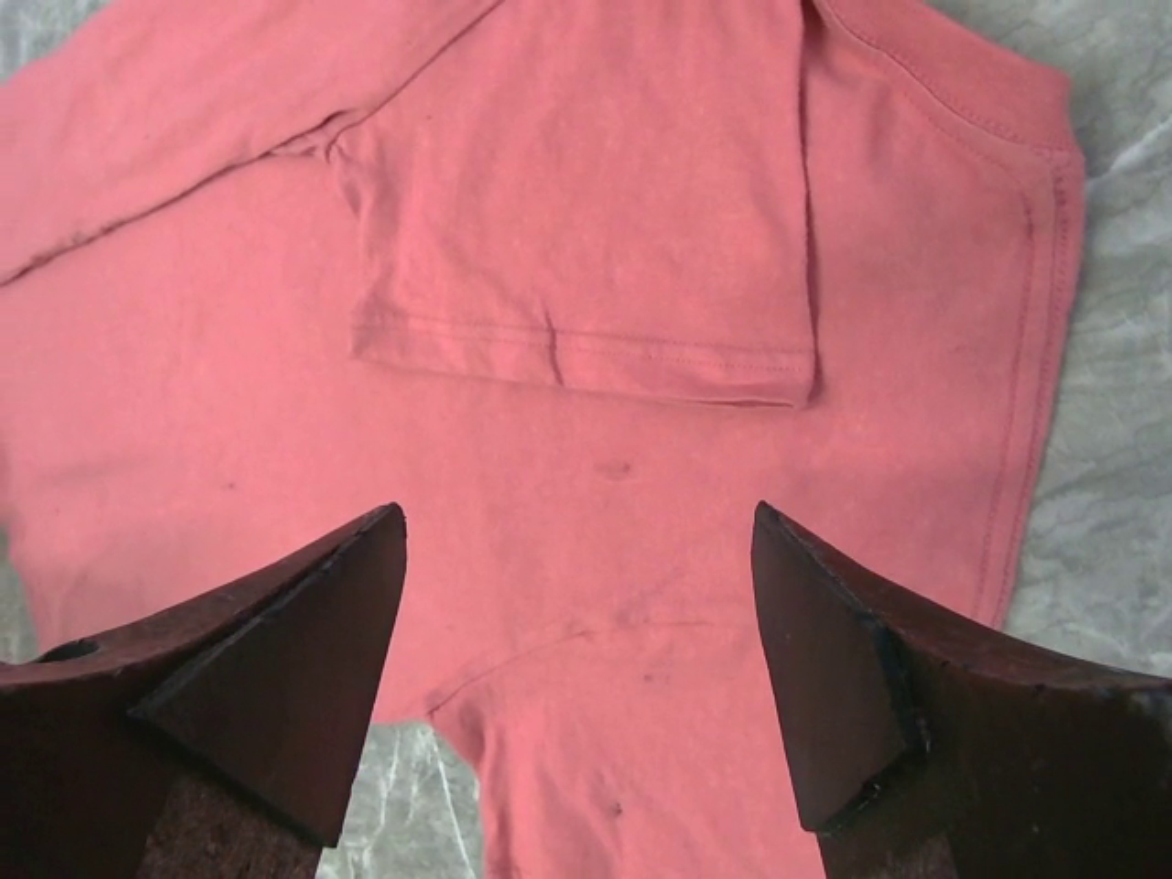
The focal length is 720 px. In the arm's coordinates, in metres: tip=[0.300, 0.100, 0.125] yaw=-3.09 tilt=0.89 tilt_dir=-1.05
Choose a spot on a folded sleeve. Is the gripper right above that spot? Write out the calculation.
Folded sleeve: at (586, 238)
Where the gripper would land: (749, 458)
Offset right in the image ≈ -0.063 m
Offset up in the image ≈ 0.078 m
Image right, in the arm's axes = (cos(yaw), sin(yaw)) = (cos(-3.09), sin(-3.09)) = (-0.999, -0.052)
Image up, in the arm's axes = (-sin(yaw), cos(yaw)) = (0.052, -0.999)
Move = offset right * image right + offset up * image up = -0.063 * (-0.999, -0.052) + 0.078 * (0.052, -0.999) = (0.067, -0.075) m
Goal = tip + move = (0.300, 0.100) + (0.067, -0.075) = (0.367, 0.025) m
Distance to move = sqrt(0.067^2 + (-0.075)^2) = 0.101 m
Lined up (within 0.02 m)? 0.101 >= 0.02, so no
